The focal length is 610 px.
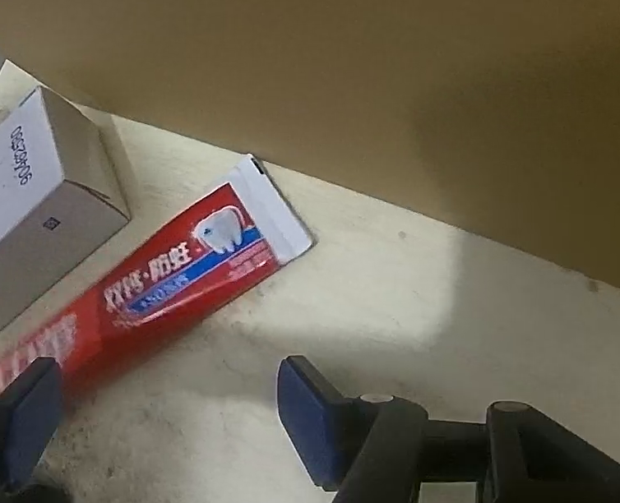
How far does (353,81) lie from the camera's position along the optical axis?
0.377 ft

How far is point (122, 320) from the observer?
0.187 metres

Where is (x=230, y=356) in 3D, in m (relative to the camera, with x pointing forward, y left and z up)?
(0.183, 0.023, -0.032)

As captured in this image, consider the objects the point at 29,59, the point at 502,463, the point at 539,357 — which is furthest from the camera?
the point at 29,59

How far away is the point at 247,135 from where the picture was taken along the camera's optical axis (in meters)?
0.186

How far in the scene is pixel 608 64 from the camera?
71mm

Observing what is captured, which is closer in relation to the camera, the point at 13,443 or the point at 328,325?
the point at 13,443

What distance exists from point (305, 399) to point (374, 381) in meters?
0.054

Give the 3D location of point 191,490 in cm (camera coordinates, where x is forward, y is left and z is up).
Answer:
(17.2, 3.3, -7.2)

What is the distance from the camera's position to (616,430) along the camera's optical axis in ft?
0.430

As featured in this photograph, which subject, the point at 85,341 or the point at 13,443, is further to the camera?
the point at 85,341

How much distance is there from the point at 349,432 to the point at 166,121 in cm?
15.1

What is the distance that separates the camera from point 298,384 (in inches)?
4.68

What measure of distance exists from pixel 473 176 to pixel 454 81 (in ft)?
0.123

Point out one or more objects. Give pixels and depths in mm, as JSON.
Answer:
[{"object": "small white carton", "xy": [4, 222], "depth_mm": 200}, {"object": "cardboard box", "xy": [341, 90], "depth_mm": 122}, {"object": "toothpaste tube", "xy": [152, 296], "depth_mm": 187}, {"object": "worktop", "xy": [423, 362], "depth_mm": 159}]

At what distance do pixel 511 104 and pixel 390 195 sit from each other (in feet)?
0.260

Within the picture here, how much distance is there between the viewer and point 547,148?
0.332 ft

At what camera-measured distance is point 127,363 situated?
19.3 centimetres
